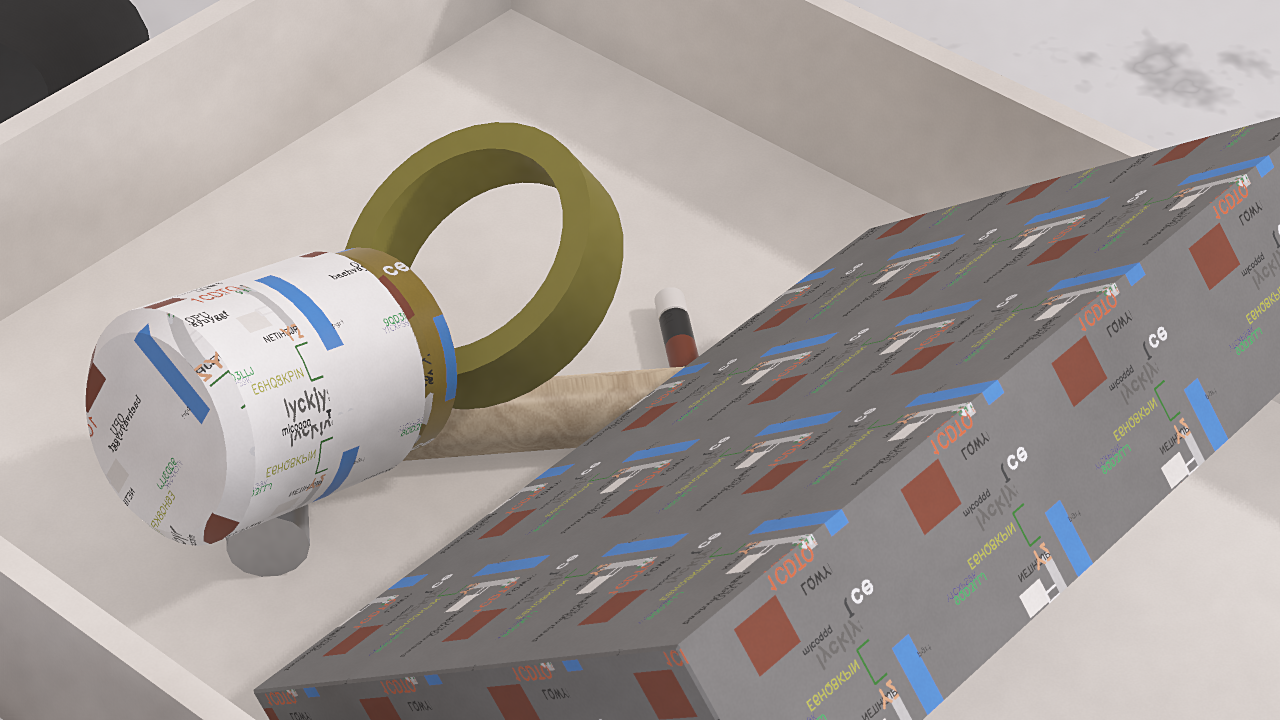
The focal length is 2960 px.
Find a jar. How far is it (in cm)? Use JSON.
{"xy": [268, 391], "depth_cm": 88.6}
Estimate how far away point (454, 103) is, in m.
1.170
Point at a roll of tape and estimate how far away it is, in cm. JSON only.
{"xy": [572, 272], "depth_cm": 95.9}
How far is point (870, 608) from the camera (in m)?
0.735
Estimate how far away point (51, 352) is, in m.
1.054
